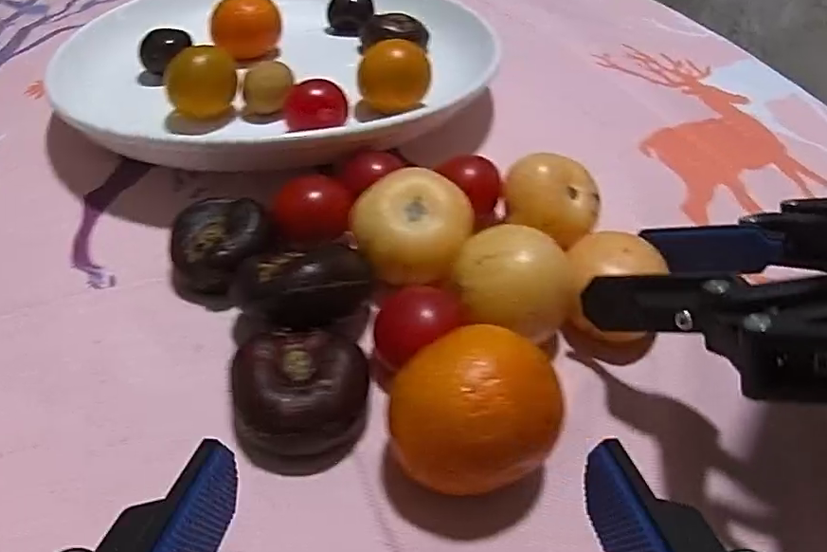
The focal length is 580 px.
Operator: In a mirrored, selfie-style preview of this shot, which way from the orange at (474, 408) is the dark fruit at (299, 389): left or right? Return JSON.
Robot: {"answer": "right"}
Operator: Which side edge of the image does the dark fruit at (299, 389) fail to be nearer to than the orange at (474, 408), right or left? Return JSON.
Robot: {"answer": "right"}
